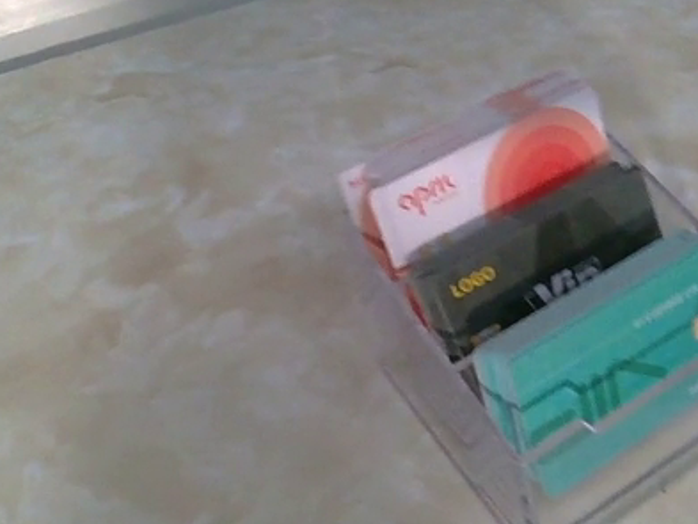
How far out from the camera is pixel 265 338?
0.285 m

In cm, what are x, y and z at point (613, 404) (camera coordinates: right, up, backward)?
(8.1, -4.3, -20.7)

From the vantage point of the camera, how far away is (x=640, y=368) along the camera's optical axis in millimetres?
210

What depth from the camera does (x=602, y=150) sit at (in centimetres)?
24.5

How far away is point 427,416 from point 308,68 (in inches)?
9.58

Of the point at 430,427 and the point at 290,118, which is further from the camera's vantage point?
the point at 290,118

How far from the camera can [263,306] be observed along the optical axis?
0.297 metres

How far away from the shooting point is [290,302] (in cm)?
29.6

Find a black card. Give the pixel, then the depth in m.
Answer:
(535, 269), 0.222 m

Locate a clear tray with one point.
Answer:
[606, 500]

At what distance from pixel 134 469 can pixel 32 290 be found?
11.3 centimetres

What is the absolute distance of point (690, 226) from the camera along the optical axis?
296 millimetres

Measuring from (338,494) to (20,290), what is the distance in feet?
0.598

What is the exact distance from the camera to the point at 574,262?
227 millimetres

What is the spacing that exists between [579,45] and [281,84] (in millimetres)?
168

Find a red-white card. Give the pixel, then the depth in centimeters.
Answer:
(485,185), 23.0 centimeters

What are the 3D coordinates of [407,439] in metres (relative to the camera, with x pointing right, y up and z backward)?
(0.021, -0.064, -0.245)

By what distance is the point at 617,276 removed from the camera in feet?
0.694

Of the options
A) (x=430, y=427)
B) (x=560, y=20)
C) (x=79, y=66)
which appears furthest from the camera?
(x=79, y=66)

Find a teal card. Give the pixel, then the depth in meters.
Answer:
[624, 357], 0.209 meters

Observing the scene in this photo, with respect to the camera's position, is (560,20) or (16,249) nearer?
(16,249)
